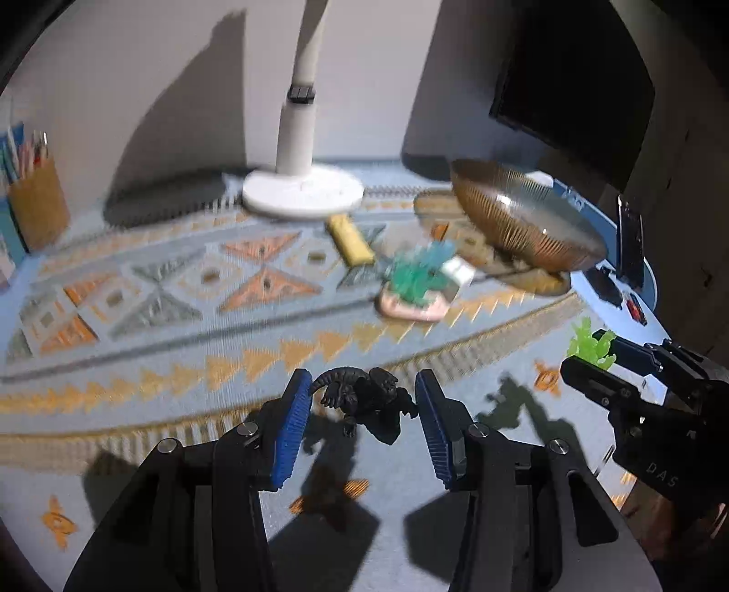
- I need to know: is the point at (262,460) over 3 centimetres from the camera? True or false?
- True
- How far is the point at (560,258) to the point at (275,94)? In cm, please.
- Approx. 42.5 centimetres
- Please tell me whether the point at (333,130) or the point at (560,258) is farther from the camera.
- The point at (333,130)
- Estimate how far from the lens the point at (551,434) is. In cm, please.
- Approx. 16.3 centimetres
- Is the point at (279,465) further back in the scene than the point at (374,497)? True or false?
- False
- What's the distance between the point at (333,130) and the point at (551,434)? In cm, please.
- Approx. 47.1 centimetres
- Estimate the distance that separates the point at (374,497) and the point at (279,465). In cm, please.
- Approx. 9.1 centimetres
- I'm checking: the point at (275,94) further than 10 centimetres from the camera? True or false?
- True
